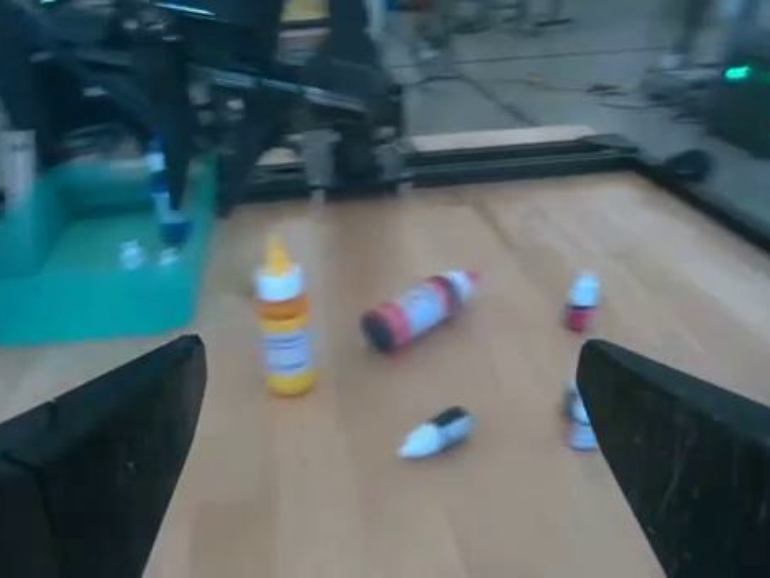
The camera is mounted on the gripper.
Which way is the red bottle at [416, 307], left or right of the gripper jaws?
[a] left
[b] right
b
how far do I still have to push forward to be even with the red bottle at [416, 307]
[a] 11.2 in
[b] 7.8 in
a
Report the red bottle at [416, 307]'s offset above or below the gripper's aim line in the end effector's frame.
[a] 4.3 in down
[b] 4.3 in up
a
